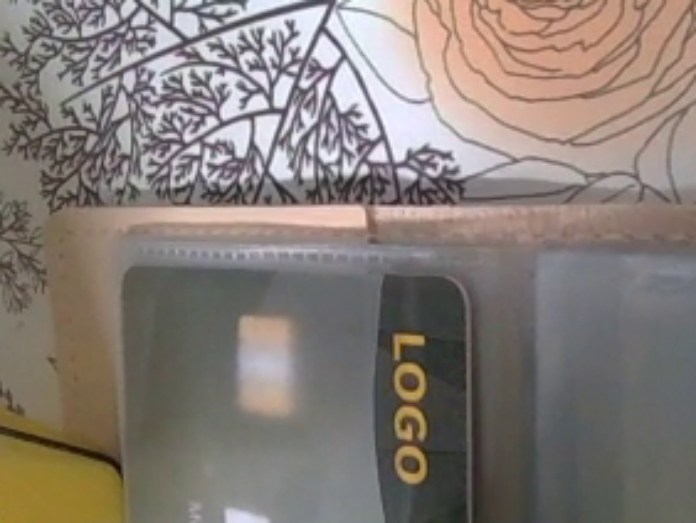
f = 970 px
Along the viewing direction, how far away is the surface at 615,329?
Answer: 9.1 centimetres
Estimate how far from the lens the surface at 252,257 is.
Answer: 11.6 centimetres
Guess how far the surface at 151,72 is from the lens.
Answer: 12.8 centimetres
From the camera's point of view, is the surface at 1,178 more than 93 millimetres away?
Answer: yes
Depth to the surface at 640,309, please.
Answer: 8.9 centimetres
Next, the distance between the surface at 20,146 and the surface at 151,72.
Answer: 3.0 centimetres
